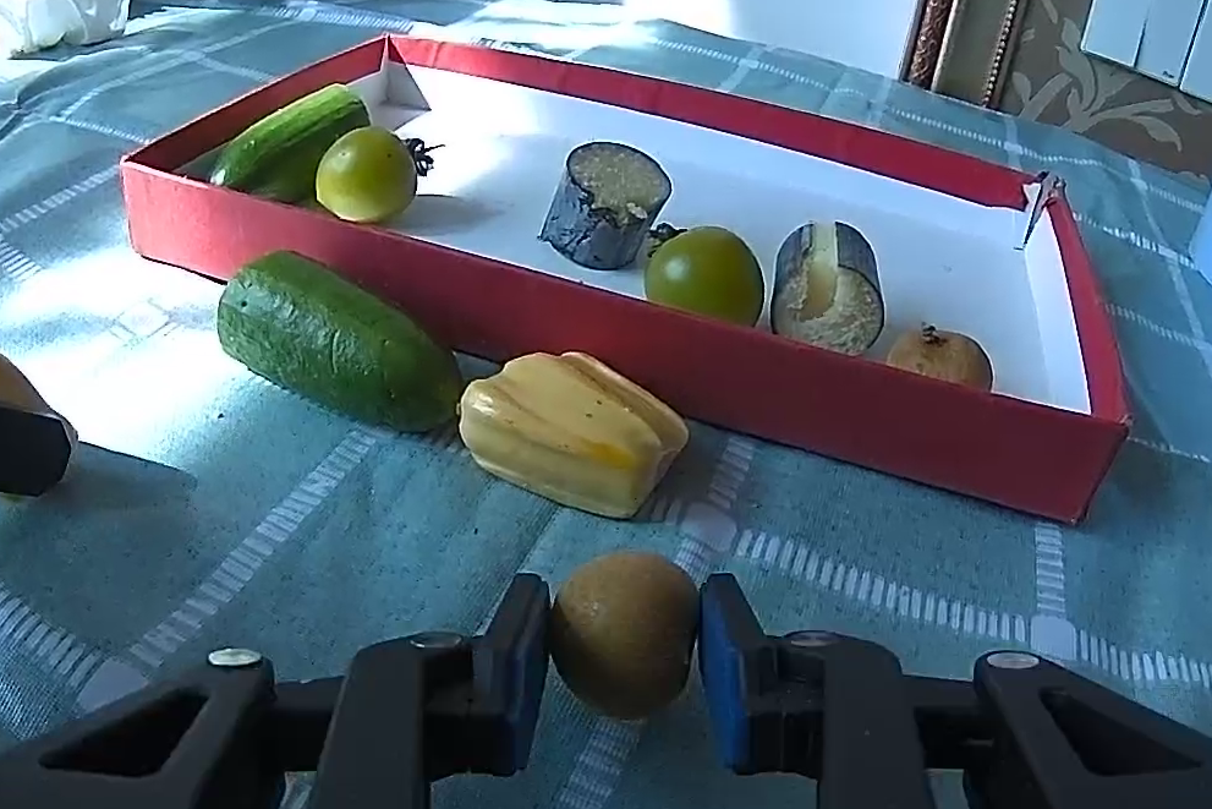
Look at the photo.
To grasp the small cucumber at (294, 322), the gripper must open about 3.0 cm.
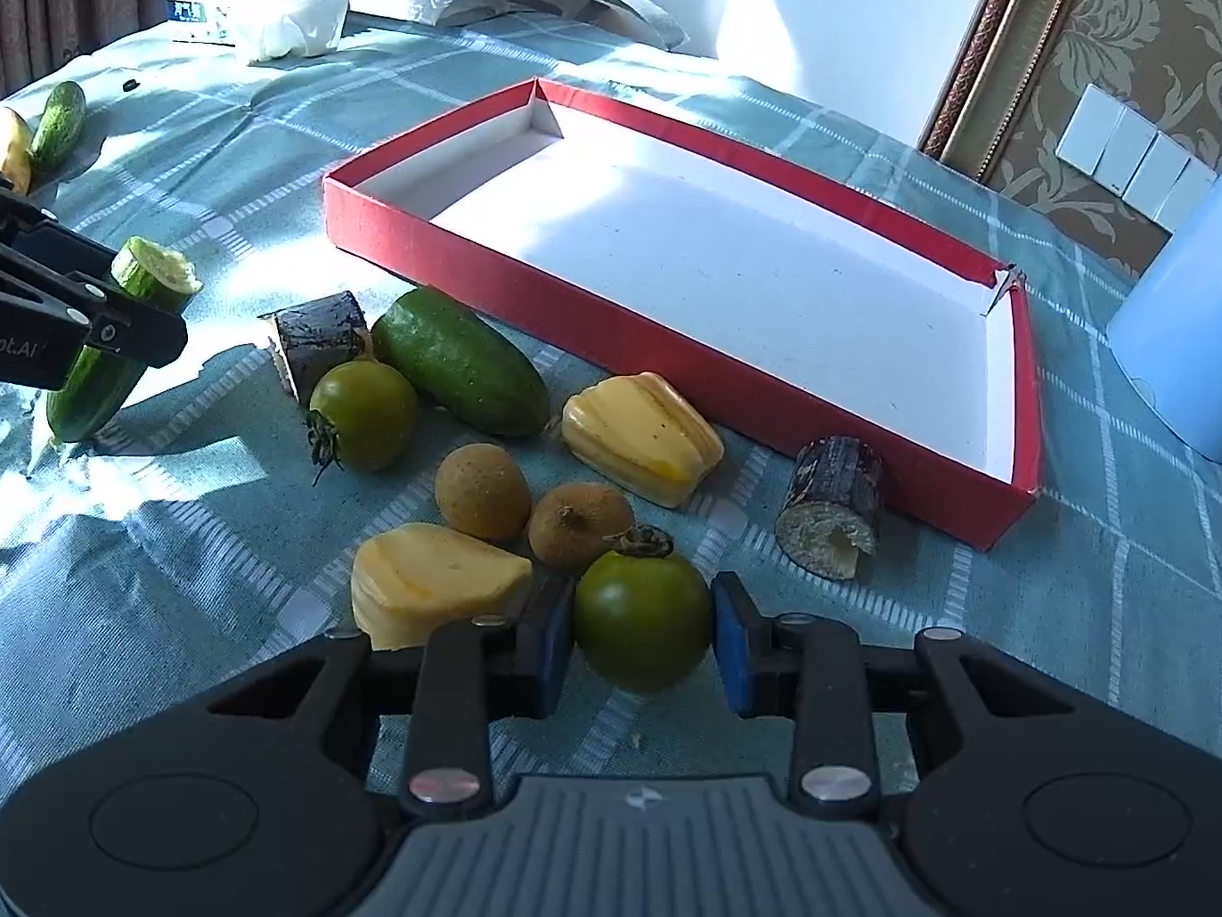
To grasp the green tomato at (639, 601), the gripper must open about 2.9 cm.
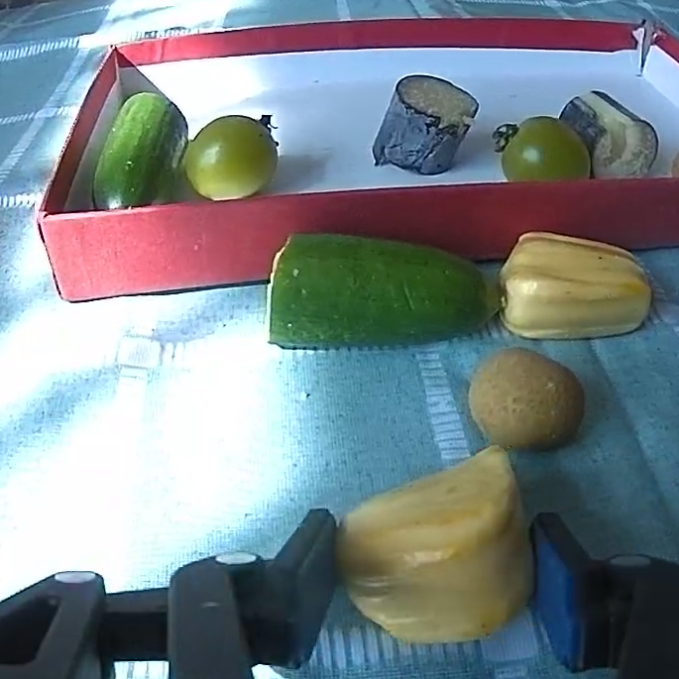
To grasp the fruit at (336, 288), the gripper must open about 3.0 cm.
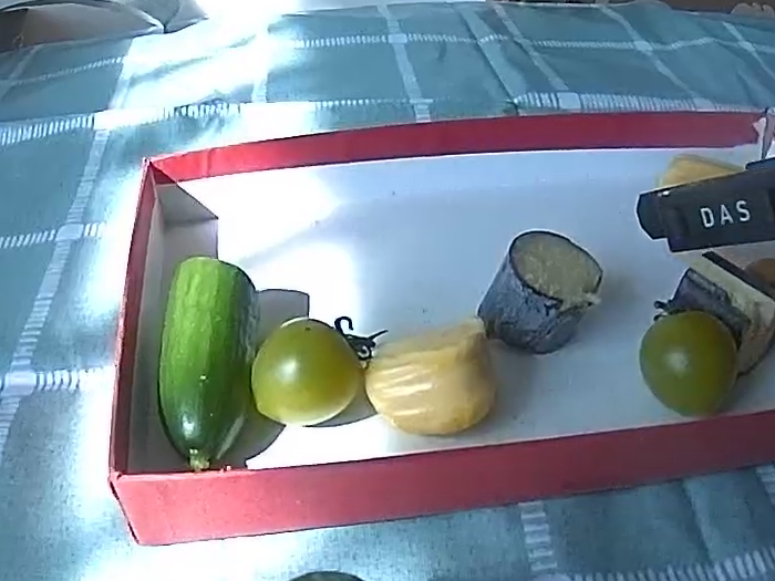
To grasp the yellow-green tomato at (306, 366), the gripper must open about 3.5 cm.
